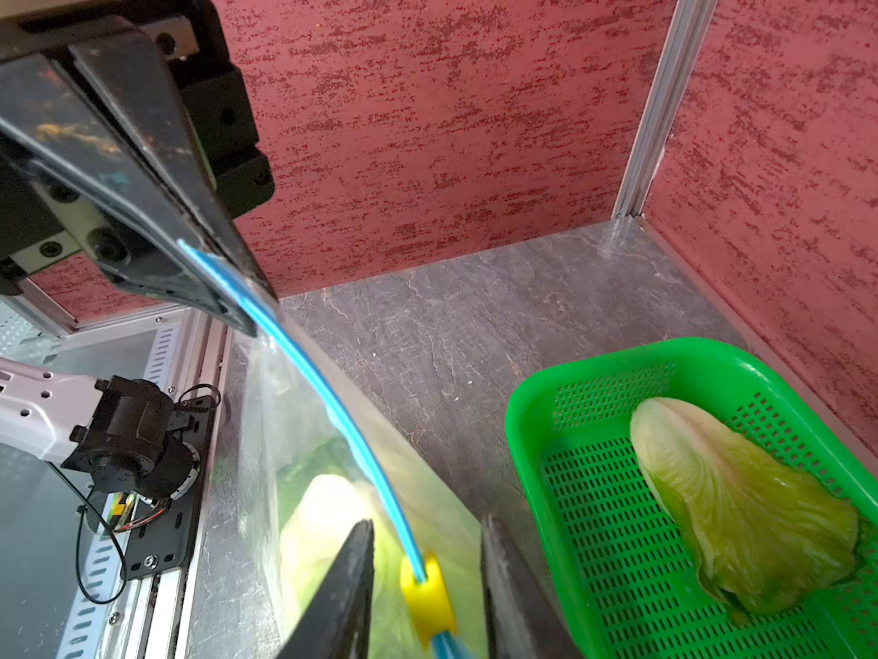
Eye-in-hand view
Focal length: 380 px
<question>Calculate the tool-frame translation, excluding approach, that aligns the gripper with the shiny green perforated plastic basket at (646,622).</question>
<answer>Right 0.198 metres and down 0.277 metres.</answer>
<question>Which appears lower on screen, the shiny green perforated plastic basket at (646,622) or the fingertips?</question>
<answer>The shiny green perforated plastic basket at (646,622).</answer>
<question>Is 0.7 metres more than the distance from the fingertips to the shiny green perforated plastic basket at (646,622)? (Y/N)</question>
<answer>Y.</answer>
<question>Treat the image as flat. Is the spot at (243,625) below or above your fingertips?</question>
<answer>Below.</answer>
